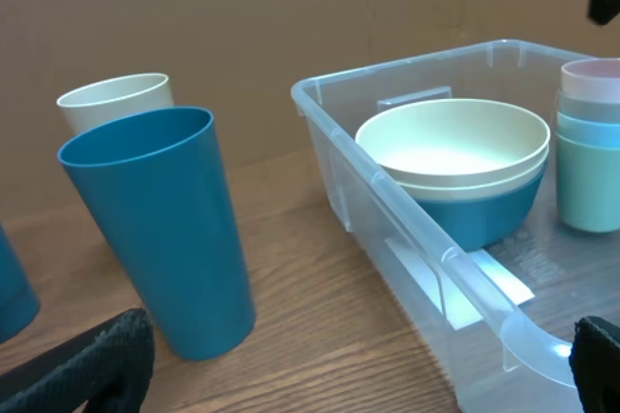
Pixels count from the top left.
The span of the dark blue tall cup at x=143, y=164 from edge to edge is 0.076 metres.
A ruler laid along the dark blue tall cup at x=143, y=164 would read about 0.178 metres.
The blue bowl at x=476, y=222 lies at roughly 0.340 metres from the camera.
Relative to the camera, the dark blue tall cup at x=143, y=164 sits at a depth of 0.229 metres.
